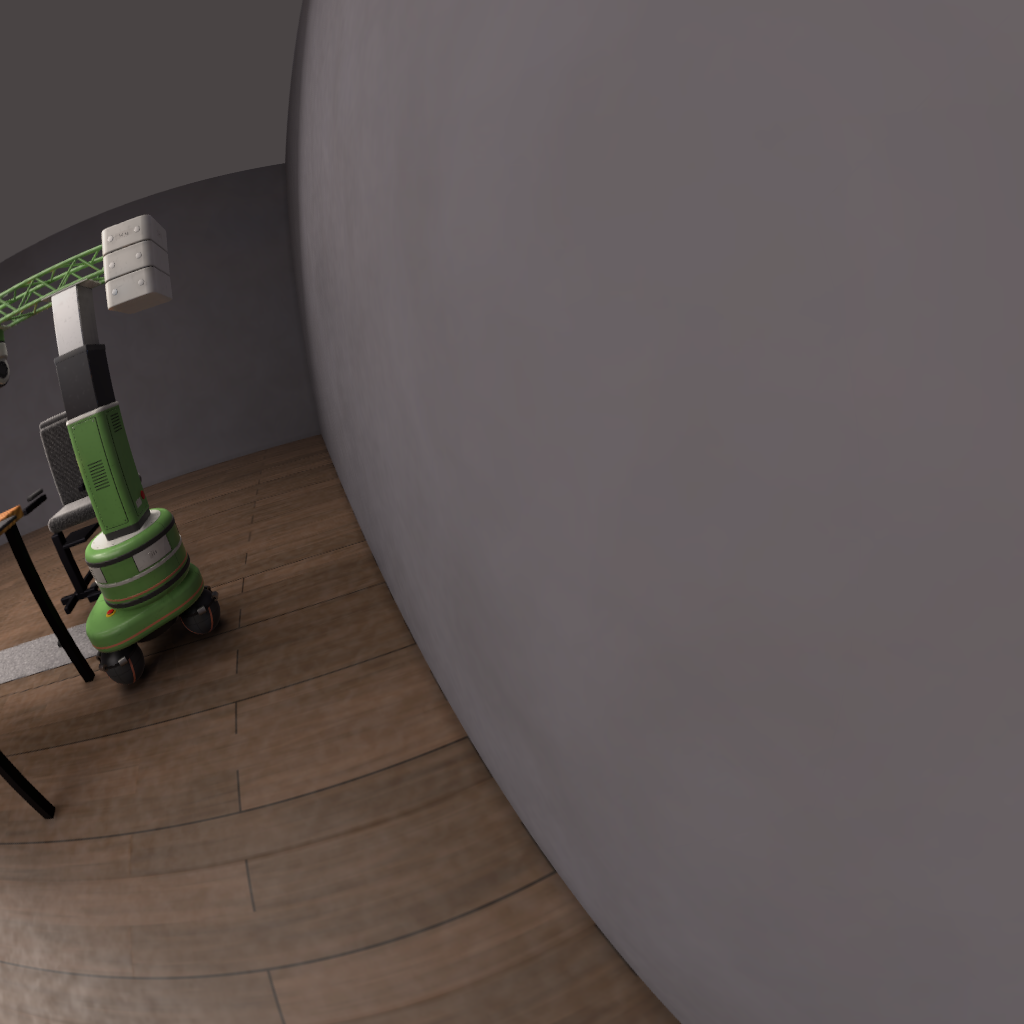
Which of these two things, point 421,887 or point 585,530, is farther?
point 421,887

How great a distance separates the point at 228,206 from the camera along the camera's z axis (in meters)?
3.007

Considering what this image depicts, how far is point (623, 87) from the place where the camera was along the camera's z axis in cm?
12.7

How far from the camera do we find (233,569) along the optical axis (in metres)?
1.870

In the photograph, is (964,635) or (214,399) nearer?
(964,635)

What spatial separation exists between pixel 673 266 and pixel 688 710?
22.6 centimetres

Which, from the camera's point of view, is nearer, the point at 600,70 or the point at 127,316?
the point at 600,70

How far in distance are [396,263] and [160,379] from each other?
14.796 ft

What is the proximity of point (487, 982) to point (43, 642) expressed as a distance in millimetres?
2473

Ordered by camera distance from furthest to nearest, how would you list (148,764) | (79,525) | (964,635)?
(79,525) > (148,764) > (964,635)

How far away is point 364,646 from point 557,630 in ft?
3.847

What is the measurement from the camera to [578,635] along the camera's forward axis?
322 mm

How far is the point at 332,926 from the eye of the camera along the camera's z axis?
54.1 centimetres

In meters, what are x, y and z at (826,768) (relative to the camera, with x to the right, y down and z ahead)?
(0.138, 0.112, 0.137)

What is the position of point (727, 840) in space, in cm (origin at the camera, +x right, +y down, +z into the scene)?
(13.8, 21.0, 20.5)

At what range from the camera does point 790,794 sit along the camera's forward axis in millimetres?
157

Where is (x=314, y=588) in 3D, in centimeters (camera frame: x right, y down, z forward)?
(-81.2, 31.5, 168.2)

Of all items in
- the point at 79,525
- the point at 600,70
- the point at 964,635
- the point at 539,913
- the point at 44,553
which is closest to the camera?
the point at 964,635

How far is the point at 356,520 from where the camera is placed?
7.399 ft

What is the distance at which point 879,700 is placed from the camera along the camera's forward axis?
113 mm

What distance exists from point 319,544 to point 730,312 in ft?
7.130

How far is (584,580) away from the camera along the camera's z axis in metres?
0.292

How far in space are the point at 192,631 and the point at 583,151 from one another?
1.837 m
